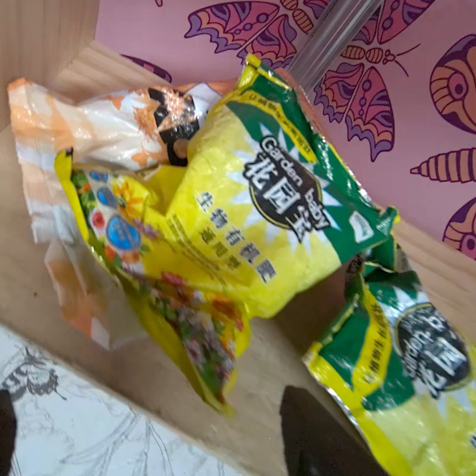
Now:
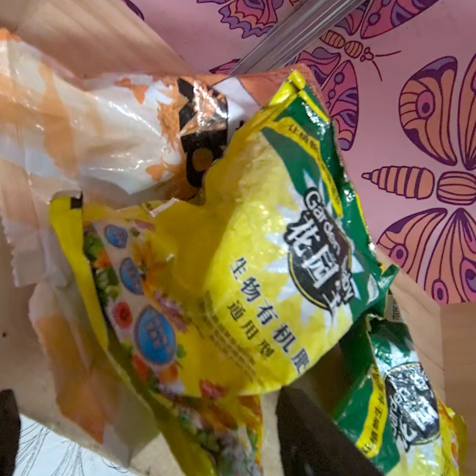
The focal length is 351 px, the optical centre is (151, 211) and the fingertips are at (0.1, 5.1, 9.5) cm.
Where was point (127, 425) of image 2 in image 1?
[112, 322]
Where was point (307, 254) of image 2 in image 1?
[267, 186]
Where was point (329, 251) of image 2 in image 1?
[288, 183]
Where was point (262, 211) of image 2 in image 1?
[220, 155]
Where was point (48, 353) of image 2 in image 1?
[57, 281]
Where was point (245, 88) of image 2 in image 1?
[212, 88]
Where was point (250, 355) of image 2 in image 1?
[217, 265]
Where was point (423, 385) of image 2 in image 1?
[440, 326]
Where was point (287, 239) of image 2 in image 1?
[246, 175]
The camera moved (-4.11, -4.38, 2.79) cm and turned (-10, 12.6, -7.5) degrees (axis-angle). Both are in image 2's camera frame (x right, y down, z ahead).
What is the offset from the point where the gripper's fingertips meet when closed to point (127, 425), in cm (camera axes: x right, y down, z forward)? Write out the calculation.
Same point in image 1: (112, 322)
Lens distortion: small
Corrected for the turn = (112, 322) rotated by (10, -12.6, 7.5) degrees = (23, 250)
Parallax in y = 250 - 425 = -175 px
Pixels from centre = 250 - 211 = 39 px
Depth = (focal length * move down - pixels from centre * move ahead) / parallax = (351 * (-4.38) - 39 * 2.79) / (-175) = (-1537.38 - 108.81) / (-175) = -1646.19 / (-175) = 9.4 cm
Right of the camera: about -0.6 cm
Down from the camera: about 5.4 cm
Offset = (right, down, depth) - fingertips = (-0.6, 5.4, 9.4) - (0.1, 5.1, 9.5) = (-0.7, 0.3, -0.1) cm
Would closing now pinch that exact spot? yes
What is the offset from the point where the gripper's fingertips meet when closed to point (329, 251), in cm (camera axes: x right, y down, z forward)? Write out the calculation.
Same point in image 1: (288, 183)
Lens distortion: small
Corrected for the turn = (288, 183) rotated by (10, -12.6, 7.5) degrees = (213, 136)
Parallax in x = 213 - 329 = -116 px
Pixels from centre = 213 - 151 = 62 px
Depth = (focal length * move right - pixels from centre * move ahead) / parallax = (351 * (-4.11) - 62 * 2.79) / (-116) = (-1442.61 - 172.98) / (-116) = -1615.59 / (-116) = 13.9 cm
Right of the camera = (x - centre x) * depth / focal length = (329 - 151) * 13.9 / 351 = 7.0 cm
Down from the camera = (y - centre y) * depth / focal length = (251 - 211) * 13.9 / 351 = 1.6 cm
Offset = (right, down, depth) - fingertips = (7.0, 1.6, 13.9) - (0.1, 5.1, 9.5) = (6.9, -3.5, 4.4) cm
Would closing now pinch that exact spot? no
